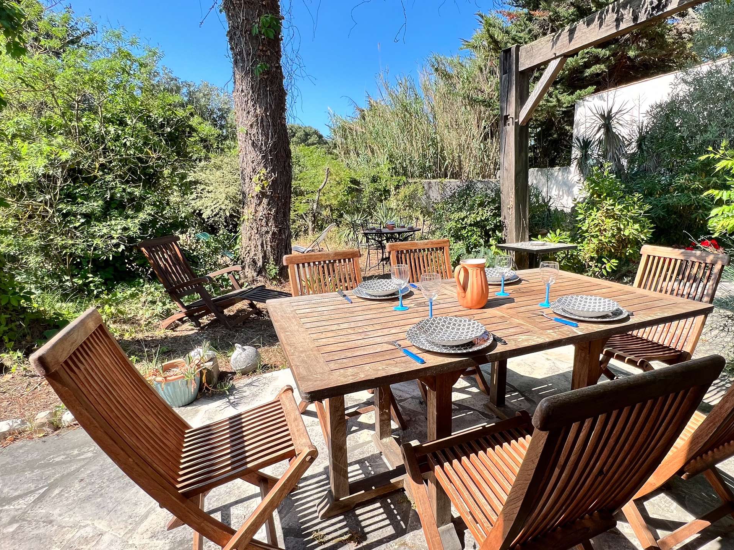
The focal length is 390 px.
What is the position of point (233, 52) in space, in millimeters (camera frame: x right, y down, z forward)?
(-1601, -2729, 4908)

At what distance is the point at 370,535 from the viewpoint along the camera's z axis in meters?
1.61

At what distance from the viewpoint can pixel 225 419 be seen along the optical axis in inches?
71.4

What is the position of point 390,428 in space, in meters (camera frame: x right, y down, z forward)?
(0.14, 0.83, 2.08)

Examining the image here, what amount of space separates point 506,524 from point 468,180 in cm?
756

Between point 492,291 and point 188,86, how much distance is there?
16.2 meters

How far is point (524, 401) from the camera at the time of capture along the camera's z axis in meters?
2.48

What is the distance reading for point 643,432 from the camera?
0.91 metres

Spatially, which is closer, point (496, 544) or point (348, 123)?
point (496, 544)

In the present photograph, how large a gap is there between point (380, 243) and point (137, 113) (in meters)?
4.06

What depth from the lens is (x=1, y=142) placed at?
4846 millimetres

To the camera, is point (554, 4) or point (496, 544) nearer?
point (496, 544)

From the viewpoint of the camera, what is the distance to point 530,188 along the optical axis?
26.3 ft

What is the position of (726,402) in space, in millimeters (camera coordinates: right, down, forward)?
(1097, 389, 1081)

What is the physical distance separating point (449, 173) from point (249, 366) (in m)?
7.51

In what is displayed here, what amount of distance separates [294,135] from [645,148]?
575 inches

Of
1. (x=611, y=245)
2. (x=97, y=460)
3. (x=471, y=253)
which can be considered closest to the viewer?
(x=97, y=460)

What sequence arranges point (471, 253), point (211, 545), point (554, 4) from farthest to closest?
point (554, 4), point (471, 253), point (211, 545)

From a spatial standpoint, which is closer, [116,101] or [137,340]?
[137,340]

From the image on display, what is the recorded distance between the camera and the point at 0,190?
4.81m

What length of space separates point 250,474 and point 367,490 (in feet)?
1.78

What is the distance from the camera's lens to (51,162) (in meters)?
5.13

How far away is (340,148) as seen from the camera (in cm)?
1108
